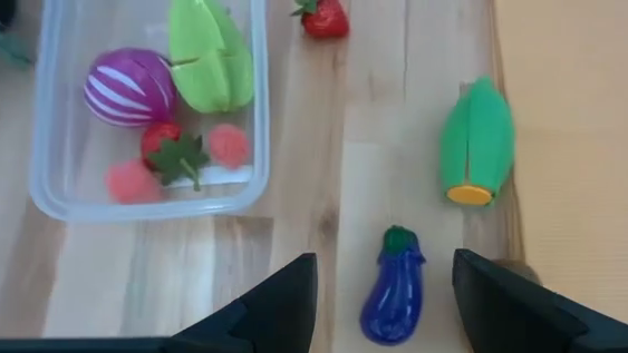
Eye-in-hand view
Give the end-effector-frame move to the tupperware at (65, 145), all three parts. Answer in cm. Reply in plain English. -> In gripper coordinates, the offset from the fingertips to the tupperware at (65, 145) is 17.0 centimeters to the left, 1.8 centimeters up and 10.1 centimeters forward.
How far am I from the blue eggplant at (393, 305), measured at the fingertips, in cm? Reply in plain English. -> The blue eggplant at (393, 305) is located 10.8 centimeters from the end effector's fingertips.
How far must I translate sideways so my jaws align with the striped purple ball at (129, 88), in cm? Reply in plain English. -> Measured left/right from the fingertips, the striped purple ball at (129, 88) sits 13.7 centimeters to the left.
Tell me how to nudge the arm so it's aiming right at the strawberry at (162, 131). Answer in cm. Reply in plain English. -> To point right at the strawberry at (162, 131), I need to shift 12.4 centimeters to the left and 2.2 centimeters up.
Is the gripper going to be short of the strawberry at (162, 131) even after moving 20 centimeters in the direction it points? Reply YES or NO. -> NO
how far is the striped purple ball at (129, 88) off the gripper line vertically in the hand cam
Answer in cm. Reply in plain English. -> Seen from the wrist camera, the striped purple ball at (129, 88) sits off the gripper axis vertically, at 4.8 centimeters up.
Depth reading at the striped purple ball at (129, 88), in cm? Reply in plain English. -> The striped purple ball at (129, 88) is at a depth of 20.5 centimeters.
